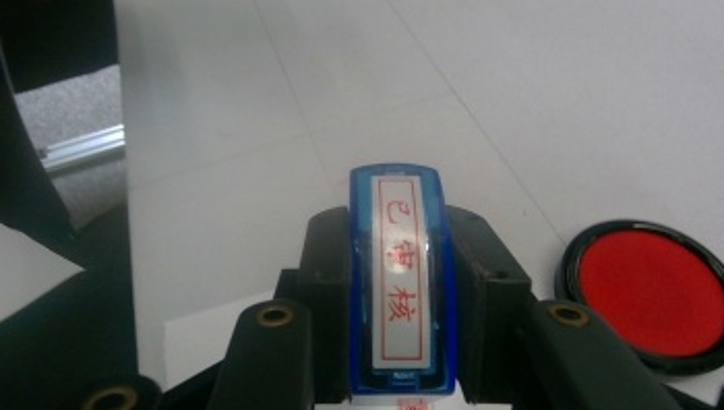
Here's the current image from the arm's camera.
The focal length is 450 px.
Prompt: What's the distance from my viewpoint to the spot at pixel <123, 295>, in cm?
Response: The spot at pixel <123, 295> sits about 23.1 cm away.

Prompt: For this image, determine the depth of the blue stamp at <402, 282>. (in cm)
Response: Somewhere near 7.4 cm.

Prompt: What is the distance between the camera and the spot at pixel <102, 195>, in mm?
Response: Approximately 1138 mm.

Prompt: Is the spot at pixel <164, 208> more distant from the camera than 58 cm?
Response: No

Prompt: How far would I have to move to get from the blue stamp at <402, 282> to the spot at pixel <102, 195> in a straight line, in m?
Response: Looks like 1.260 m.

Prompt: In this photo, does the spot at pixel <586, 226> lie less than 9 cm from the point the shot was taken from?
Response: No

